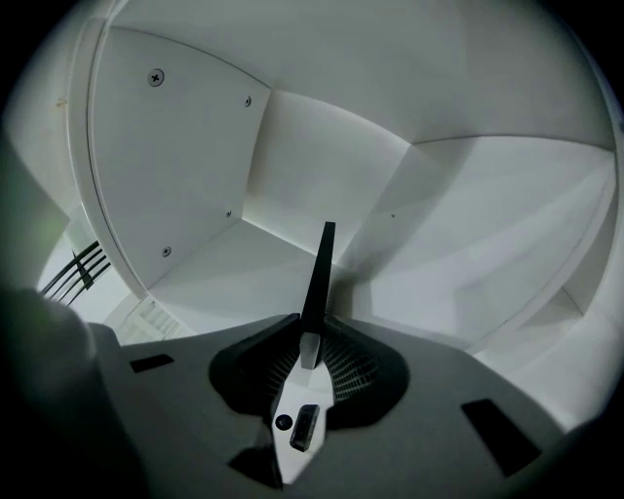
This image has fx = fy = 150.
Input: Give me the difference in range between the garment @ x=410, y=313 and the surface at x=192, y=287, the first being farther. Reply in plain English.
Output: I don't see the garment anywhere in the frame.
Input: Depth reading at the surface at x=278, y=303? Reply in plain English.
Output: The surface at x=278, y=303 lies at roughly 197 millimeters from the camera.
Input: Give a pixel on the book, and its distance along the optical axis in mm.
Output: I can't see the book here.
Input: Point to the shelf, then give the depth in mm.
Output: x=225, y=278, 189 millimeters
